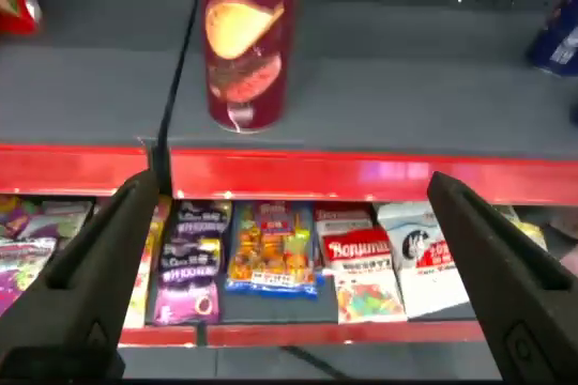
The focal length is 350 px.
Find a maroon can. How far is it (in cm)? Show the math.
Pixel: (243, 64)
Opposite edges: (206, 66), (287, 66)
Size in the image = 287 - 206 = 81 px
Physical size: about 5.8 cm
Depth = focal length * physical size / size in the image = 350 * 5.8 / 81 = 25.1 cm
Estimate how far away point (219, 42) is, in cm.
23.0
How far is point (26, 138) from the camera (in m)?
0.264
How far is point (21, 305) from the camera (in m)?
0.072
